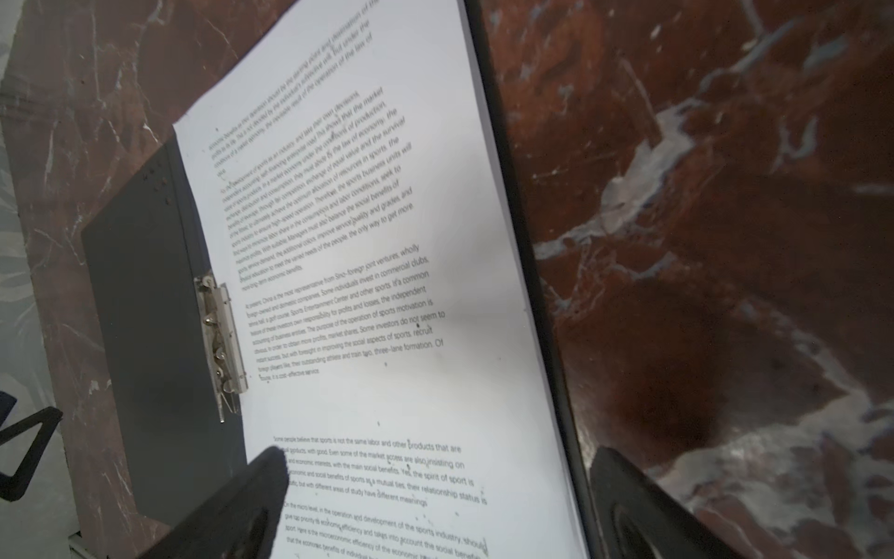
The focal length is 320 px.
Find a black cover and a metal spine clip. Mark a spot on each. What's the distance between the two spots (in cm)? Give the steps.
Black cover: pixel (144, 239), depth ≈ 28.1 cm
Metal spine clip: pixel (215, 309), depth ≈ 22.5 cm
Difference across the image ≈ 11.6 cm
Depth difference = 28.1 − 22.5 = 5.6 cm
Straight-line distance = √(difference across the image² + depth difference²) = √(11.6² + 5.6²) = 12.9 cm
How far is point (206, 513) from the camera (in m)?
0.069
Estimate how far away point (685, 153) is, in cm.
9.4
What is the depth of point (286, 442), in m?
0.201
